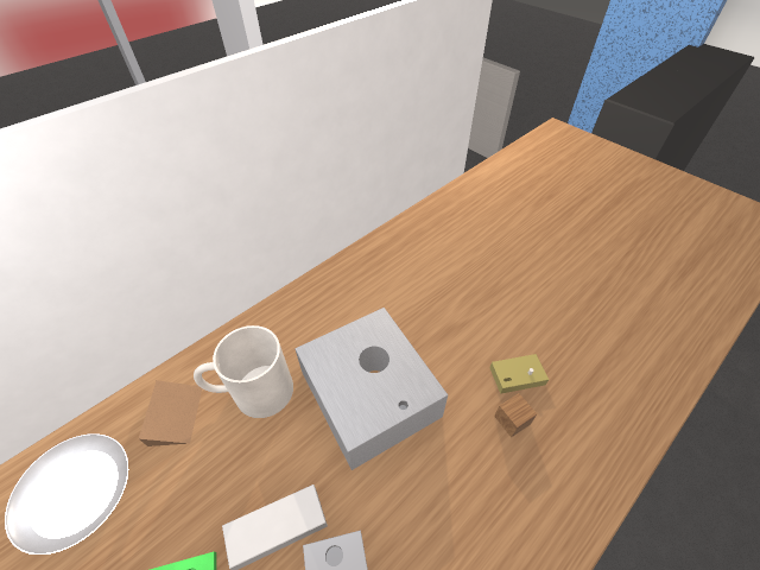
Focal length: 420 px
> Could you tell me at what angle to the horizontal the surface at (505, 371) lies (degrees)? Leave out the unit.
0
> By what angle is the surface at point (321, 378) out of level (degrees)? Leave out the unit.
0
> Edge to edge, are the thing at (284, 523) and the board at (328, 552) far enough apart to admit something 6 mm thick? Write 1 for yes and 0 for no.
1
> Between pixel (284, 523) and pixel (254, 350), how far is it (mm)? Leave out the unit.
224
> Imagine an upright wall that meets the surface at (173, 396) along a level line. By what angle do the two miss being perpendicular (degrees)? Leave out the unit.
26
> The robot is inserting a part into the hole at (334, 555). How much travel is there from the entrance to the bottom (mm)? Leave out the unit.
8
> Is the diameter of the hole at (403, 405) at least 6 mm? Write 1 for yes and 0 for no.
1
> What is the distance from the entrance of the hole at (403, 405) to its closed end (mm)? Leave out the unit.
13
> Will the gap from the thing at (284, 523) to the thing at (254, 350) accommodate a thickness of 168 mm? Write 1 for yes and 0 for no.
0
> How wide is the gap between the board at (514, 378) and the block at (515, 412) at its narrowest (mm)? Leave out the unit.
18
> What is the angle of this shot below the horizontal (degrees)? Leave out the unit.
49
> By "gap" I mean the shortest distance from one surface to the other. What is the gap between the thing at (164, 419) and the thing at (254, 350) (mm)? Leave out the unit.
36
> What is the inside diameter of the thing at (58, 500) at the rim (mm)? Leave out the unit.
133
